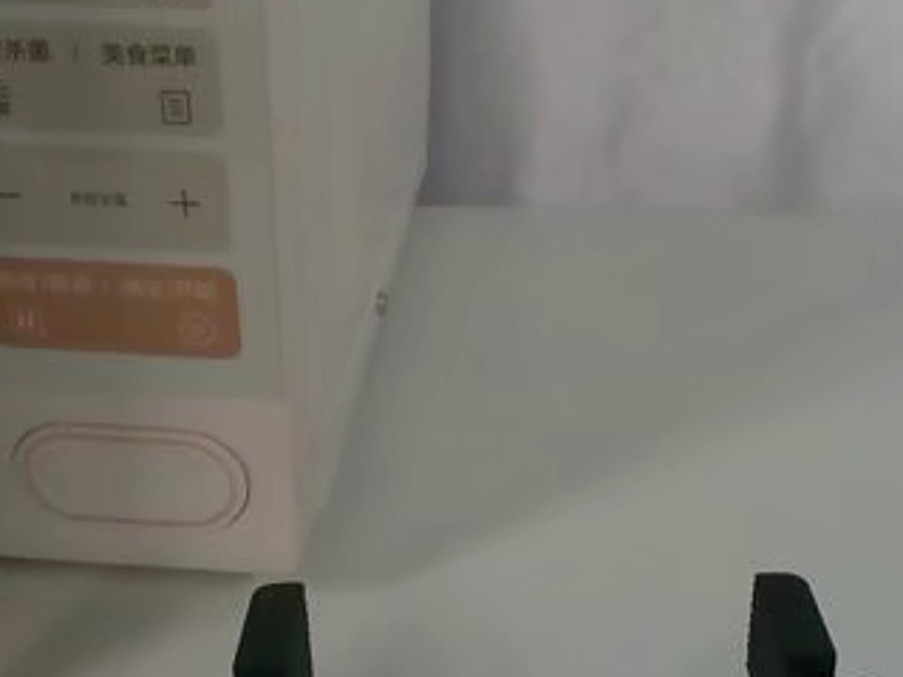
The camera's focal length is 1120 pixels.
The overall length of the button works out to 5.5 centimeters.
